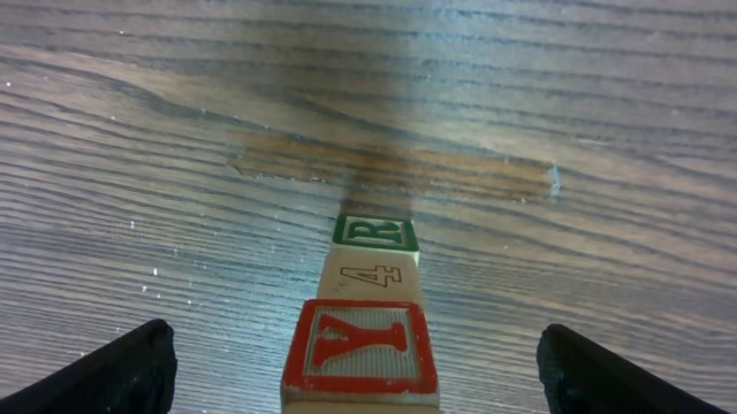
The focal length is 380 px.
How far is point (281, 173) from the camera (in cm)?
14.7
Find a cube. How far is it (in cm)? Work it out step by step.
Position in the image: (359, 360)
Edge pixels: (289, 352), (431, 353)
Size in the image = sqrt((431 - 289)^2 + (353 - 352)^2) = 142 px
Real size: about 3.0 cm
Depth = focal length * real size / size in the image = 380 * 3.0 / 142 = 8.0 cm
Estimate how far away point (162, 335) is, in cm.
8.9
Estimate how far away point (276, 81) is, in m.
0.136
